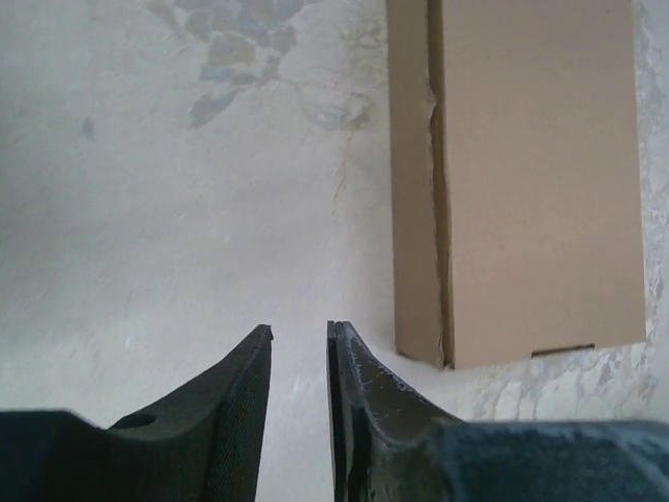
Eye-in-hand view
1. Compute the depth of the spot at (x=649, y=87) in camera coordinates. Give it in centimeters. Number only.
45.0
2. Compute the depth of the spot at (x=610, y=35) in camera coordinates. Give it in centimeters. Number only.
32.5
3. Compute the depth of the spot at (x=491, y=139) in camera coordinates. Give it in centimeters. Number only.
27.3
